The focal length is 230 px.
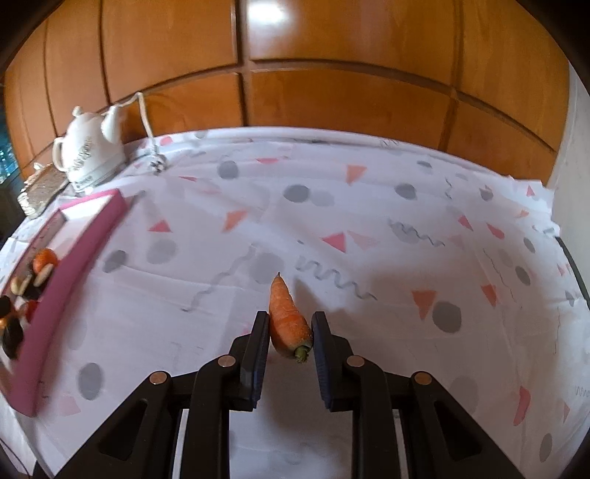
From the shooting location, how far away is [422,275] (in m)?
0.17

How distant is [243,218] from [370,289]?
0.14 m

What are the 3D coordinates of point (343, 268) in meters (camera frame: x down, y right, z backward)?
(0.009, 0.044, -0.182)

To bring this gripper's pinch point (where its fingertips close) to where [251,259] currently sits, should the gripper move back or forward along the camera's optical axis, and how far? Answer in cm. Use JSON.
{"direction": "forward", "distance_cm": 6.0}

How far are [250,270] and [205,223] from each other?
0.08 m

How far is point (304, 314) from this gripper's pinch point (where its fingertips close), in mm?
25

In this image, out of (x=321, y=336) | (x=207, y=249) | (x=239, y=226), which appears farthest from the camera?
(x=239, y=226)

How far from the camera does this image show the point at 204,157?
344 millimetres

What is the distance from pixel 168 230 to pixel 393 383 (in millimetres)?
232

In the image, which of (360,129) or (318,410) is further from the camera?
(360,129)

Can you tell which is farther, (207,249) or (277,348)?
(207,249)

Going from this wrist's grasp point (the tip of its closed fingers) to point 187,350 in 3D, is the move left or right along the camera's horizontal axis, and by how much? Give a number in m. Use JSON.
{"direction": "left", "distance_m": 0.069}

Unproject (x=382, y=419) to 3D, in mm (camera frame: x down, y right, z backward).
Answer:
(46, 27, -49)

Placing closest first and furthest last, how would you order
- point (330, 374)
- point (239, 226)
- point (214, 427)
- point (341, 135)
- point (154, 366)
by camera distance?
point (214, 427)
point (330, 374)
point (154, 366)
point (239, 226)
point (341, 135)

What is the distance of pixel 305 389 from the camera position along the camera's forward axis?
116 millimetres

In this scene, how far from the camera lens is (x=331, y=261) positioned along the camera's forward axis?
0.614ft

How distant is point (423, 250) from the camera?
0.20 meters

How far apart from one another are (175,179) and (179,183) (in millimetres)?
12

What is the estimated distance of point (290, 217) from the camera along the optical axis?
0.753 feet

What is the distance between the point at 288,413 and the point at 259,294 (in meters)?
0.09

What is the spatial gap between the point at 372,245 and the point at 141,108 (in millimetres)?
422

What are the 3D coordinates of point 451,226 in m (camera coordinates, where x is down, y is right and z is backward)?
(-0.036, 0.193, -0.220)

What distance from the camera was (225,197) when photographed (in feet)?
0.83

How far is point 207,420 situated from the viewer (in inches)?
1.96

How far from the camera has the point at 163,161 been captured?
1.049 feet

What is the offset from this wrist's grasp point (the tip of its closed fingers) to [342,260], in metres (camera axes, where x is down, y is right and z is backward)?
(-0.034, 0.044, -0.059)

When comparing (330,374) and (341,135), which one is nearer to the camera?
(330,374)
